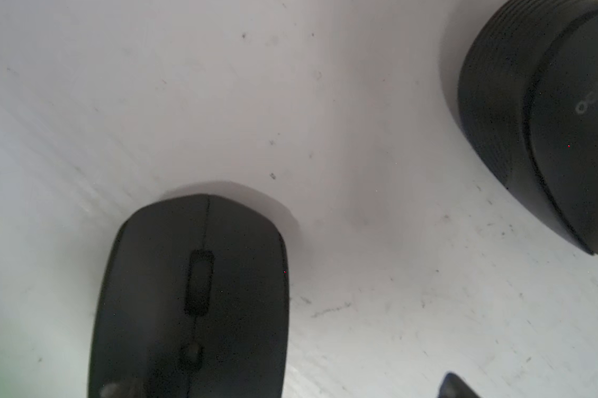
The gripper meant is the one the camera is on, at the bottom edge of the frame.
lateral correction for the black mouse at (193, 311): 2.7 centimetres left
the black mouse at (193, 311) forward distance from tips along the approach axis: 1.4 centimetres
